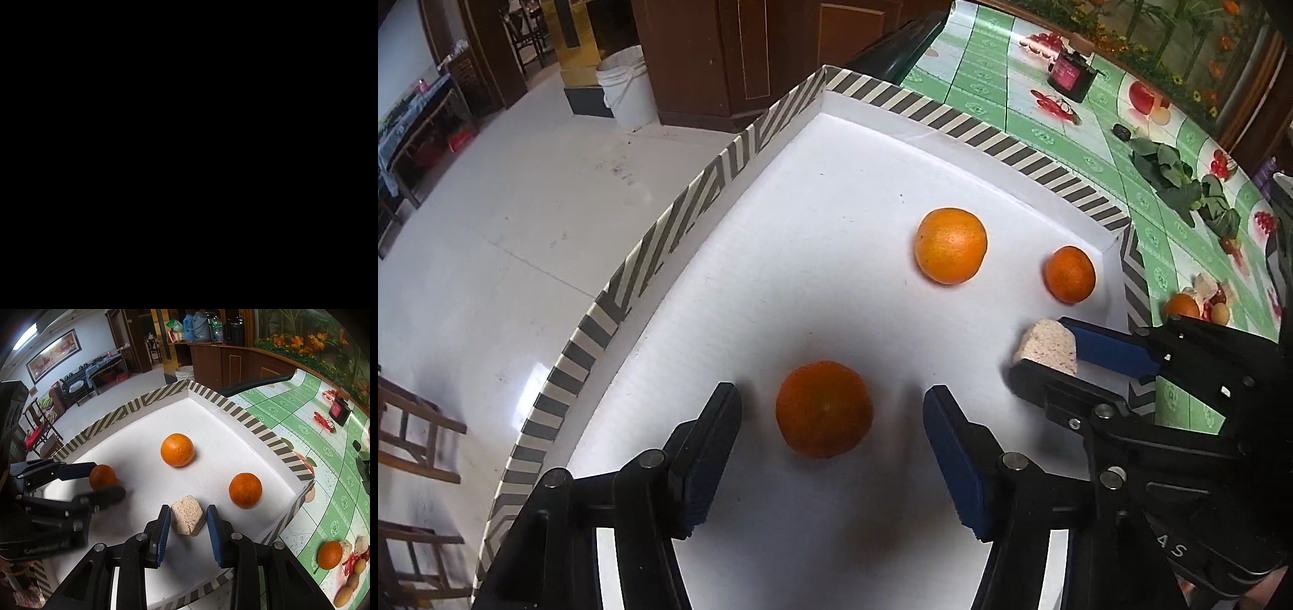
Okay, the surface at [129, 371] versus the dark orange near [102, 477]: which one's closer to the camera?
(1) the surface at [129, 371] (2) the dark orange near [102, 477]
2
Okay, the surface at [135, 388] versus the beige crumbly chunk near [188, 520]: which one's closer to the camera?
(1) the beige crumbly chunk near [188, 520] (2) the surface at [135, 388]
1
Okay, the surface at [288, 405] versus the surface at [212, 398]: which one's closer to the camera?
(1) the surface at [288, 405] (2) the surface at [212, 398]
2
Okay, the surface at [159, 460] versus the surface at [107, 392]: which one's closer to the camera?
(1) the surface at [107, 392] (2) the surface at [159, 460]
2
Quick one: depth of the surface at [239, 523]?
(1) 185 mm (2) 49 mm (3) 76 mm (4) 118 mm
4
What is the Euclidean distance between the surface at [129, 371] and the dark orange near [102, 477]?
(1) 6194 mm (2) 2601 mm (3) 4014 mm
3
